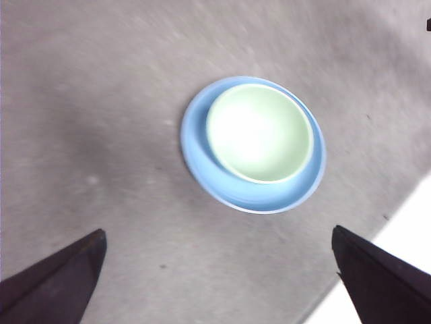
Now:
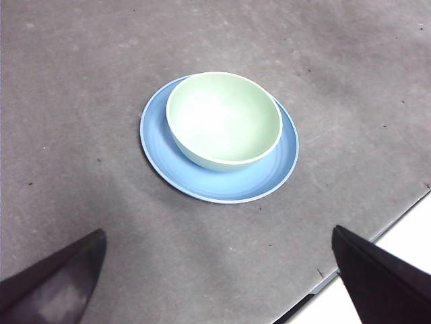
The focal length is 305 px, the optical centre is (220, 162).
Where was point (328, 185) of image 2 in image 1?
[289, 234]
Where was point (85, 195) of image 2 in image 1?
hidden
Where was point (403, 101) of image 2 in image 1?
[368, 118]
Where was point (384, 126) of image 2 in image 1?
[347, 153]
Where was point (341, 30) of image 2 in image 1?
[307, 29]
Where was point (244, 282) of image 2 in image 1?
out of view
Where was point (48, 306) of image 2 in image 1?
on the gripper
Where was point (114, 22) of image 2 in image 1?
[48, 57]
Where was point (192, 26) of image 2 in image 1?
[141, 49]
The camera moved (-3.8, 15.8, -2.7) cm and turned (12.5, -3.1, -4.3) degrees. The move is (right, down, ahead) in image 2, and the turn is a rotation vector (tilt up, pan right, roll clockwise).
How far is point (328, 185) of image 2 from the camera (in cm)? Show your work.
In image 1: (289, 234)
Lens distortion: small
Corrected for the turn = (289, 234) rotated by (-12.5, 3.1, 4.3) degrees = (304, 317)
Disparity in y = 317 − 185 = 132 px
Pixels from centre = 317 − 162 = 155 px
Depth = (focal length × move down − pixels from centre × move ahead) ÷ disparity = (305 × 15.8 − 155 × (-2.7)) ÷ 132 = (4819 − (-418.5)) ÷ 132 = 5237.5 ÷ 132 = 39.7 cm
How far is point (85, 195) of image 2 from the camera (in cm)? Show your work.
In image 1: hidden, so can't triangulate
Depth by eye ≈ 33.4 cm
